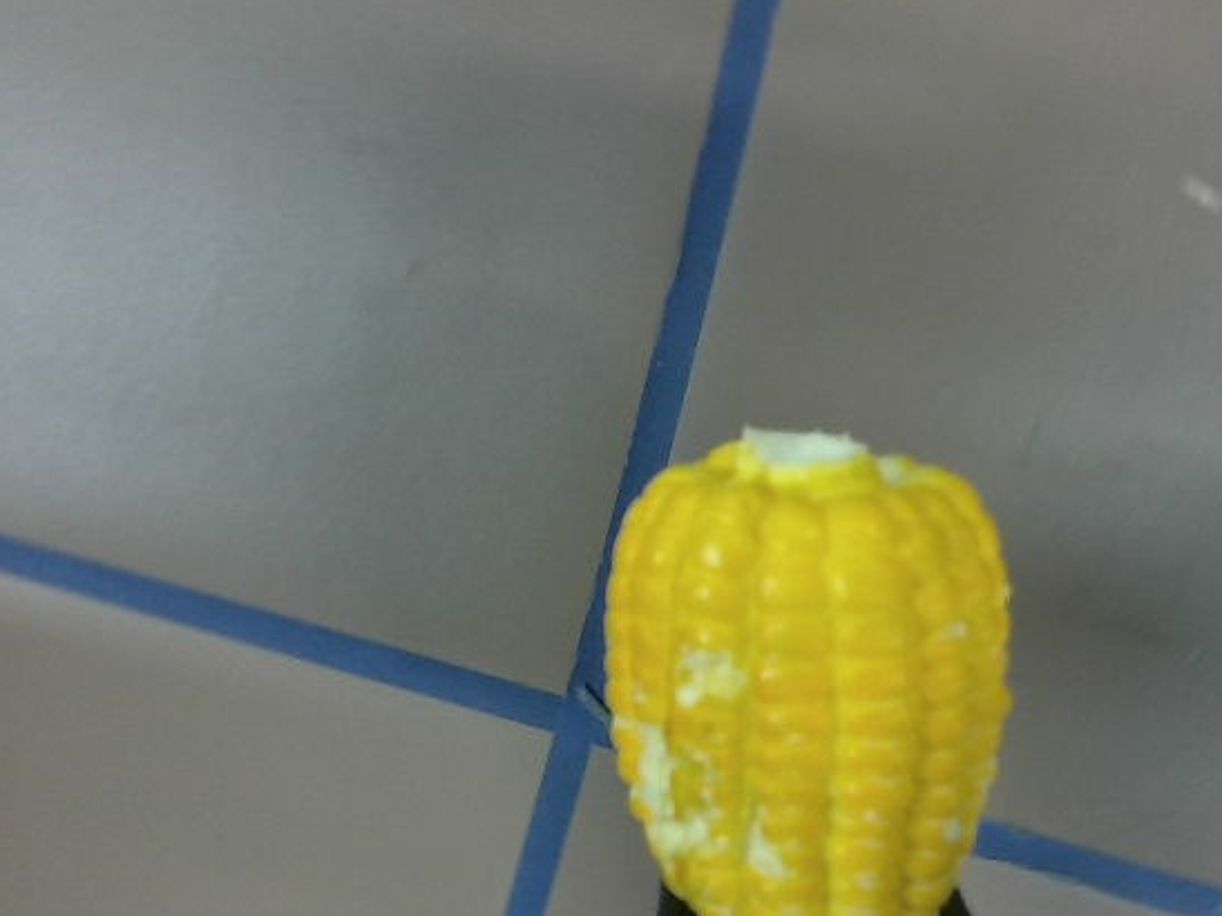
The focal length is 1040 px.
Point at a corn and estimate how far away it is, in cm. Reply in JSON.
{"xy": [807, 595], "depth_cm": 11.4}
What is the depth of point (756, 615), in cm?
11.4
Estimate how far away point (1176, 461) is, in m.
0.240
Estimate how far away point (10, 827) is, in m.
0.275
